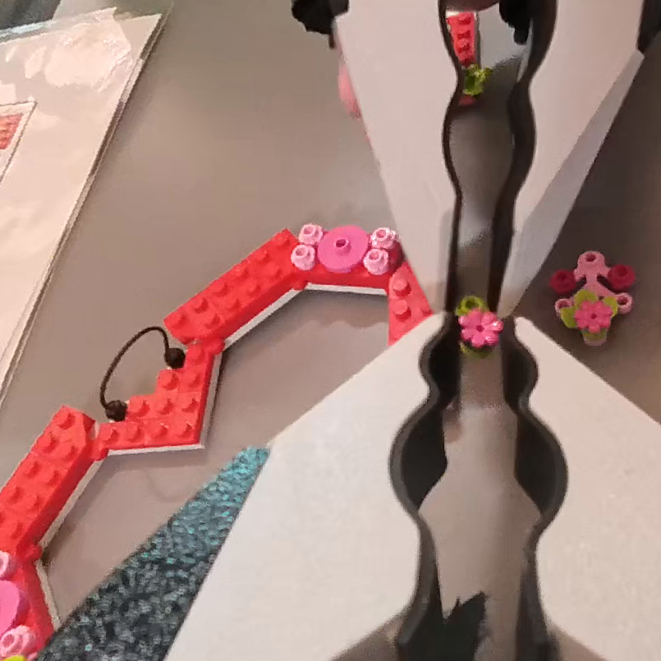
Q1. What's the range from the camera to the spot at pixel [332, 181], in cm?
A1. The camera is separated from the spot at pixel [332, 181] by 24.8 cm.

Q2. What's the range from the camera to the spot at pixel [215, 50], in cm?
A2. The camera is separated from the spot at pixel [215, 50] by 32.3 cm.

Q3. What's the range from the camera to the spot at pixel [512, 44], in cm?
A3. The camera is separated from the spot at pixel [512, 44] by 25.2 cm.

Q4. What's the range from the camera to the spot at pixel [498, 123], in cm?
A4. The camera is separated from the spot at pixel [498, 123] by 23.3 cm.

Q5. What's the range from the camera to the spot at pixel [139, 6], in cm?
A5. The camera is separated from the spot at pixel [139, 6] by 37.0 cm.

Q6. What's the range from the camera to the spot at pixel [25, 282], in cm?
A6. The camera is separated from the spot at pixel [25, 282] by 28.0 cm.

